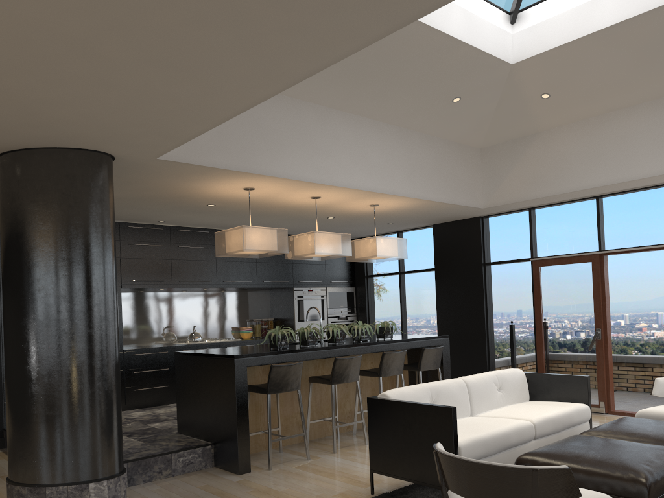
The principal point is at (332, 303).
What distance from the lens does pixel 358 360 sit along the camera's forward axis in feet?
19.6

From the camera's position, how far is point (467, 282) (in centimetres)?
861

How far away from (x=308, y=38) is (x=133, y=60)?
91cm

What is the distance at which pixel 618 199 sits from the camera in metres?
7.04

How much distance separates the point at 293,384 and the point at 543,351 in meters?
3.96

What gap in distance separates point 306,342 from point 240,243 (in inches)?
49.1

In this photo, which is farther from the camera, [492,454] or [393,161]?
[393,161]

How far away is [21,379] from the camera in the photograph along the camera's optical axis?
4.30 m

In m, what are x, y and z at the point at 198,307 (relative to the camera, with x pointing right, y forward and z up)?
(-2.12, 9.07, -0.06)

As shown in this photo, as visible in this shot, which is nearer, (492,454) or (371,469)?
(492,454)

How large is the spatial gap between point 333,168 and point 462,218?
128 inches

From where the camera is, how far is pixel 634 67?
18.8 feet

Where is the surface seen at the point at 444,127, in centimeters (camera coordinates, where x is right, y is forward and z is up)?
(137, 698, 215)

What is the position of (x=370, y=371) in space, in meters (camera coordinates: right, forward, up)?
(0.43, 6.37, -0.76)

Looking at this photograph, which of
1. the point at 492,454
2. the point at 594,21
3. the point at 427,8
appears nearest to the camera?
the point at 427,8

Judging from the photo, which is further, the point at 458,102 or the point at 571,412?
the point at 458,102

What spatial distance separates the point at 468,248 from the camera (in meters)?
8.58

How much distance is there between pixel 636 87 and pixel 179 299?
6630 mm

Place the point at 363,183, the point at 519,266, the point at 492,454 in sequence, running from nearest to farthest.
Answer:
1. the point at 492,454
2. the point at 363,183
3. the point at 519,266

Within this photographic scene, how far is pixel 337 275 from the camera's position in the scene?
10.1 metres

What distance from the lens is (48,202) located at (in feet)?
14.1

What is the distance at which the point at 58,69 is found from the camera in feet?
9.77

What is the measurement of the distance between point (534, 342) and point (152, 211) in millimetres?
5344
